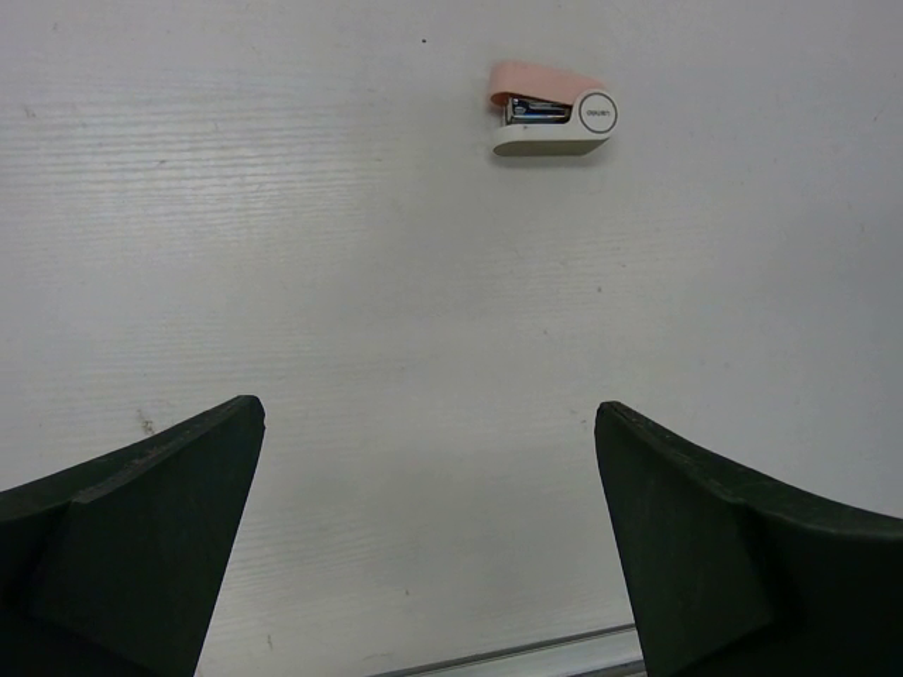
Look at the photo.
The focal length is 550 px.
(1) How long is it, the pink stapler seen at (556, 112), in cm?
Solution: ~5.8 centimetres
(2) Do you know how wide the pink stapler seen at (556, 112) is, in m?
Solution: ~0.040 metres
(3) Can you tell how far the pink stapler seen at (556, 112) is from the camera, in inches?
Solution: ~10.9 inches
